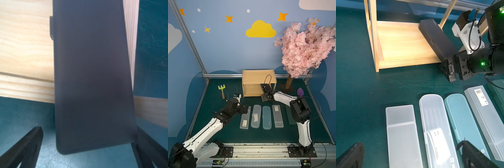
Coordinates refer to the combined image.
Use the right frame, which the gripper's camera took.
- measured fingertip distance to the black pencil case at (435, 38): 335 mm
